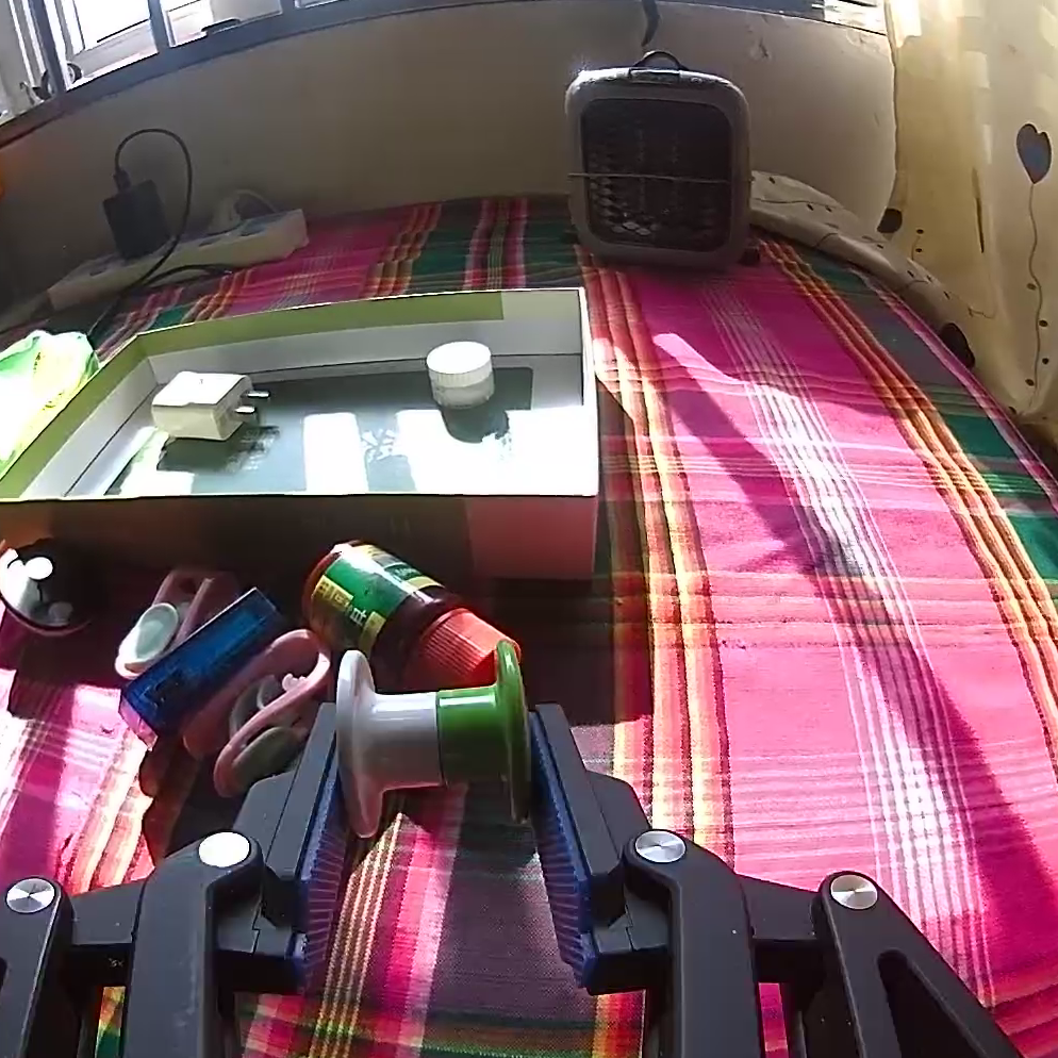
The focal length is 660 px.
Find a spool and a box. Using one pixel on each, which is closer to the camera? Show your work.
Spool: pixel (434, 736), depth ≈ 10.2 cm
Box: pixel (351, 452), depth ≈ 26.6 cm
Depths: 10.2 < 26.6
Answer: spool
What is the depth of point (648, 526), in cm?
21.5
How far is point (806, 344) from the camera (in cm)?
29.5
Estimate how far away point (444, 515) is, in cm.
19.0
